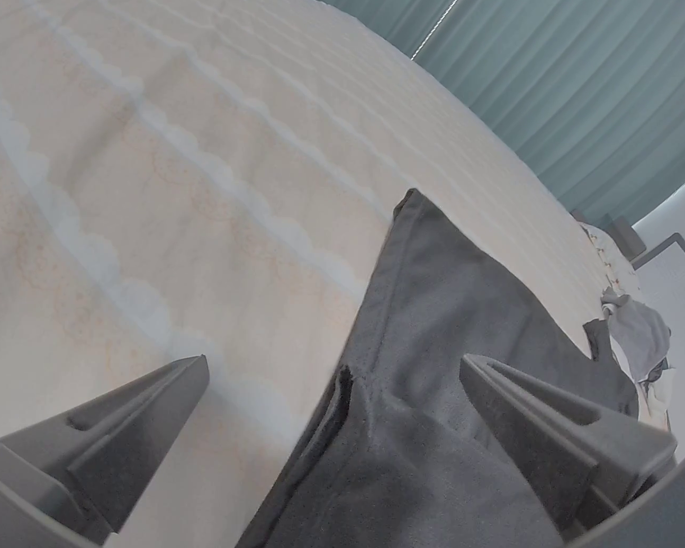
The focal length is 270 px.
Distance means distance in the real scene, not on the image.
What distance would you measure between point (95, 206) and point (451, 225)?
249 millimetres

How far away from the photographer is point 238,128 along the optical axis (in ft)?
0.527

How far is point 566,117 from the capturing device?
1079 millimetres

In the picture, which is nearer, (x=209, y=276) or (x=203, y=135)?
(x=209, y=276)

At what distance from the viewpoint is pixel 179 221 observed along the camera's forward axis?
0.113 metres

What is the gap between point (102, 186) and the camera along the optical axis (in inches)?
3.75

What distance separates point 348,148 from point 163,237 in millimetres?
174

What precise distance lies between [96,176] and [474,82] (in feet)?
5.395

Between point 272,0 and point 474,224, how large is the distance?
2.109 ft

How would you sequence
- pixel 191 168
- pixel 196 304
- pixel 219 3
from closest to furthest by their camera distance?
1. pixel 196 304
2. pixel 191 168
3. pixel 219 3

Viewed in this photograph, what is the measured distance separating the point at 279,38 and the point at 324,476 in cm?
45.6

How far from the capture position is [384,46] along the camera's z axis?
0.766 meters

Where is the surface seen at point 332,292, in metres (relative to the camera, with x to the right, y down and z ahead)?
(-0.005, 0.010, 0.144)

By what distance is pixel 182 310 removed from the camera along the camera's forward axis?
100 mm

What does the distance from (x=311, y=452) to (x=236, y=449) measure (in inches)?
1.09

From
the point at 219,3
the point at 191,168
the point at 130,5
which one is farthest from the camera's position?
the point at 219,3

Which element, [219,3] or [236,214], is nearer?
[236,214]

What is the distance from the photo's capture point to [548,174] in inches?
52.35

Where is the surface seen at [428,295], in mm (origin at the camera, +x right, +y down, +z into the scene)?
(56, 15, 176)

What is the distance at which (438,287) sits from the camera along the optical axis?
0.184 meters

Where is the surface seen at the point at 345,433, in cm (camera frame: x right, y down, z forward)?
(0.2, 6.6, 10.8)

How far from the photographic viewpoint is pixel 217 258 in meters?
0.117

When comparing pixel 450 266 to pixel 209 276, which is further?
pixel 450 266
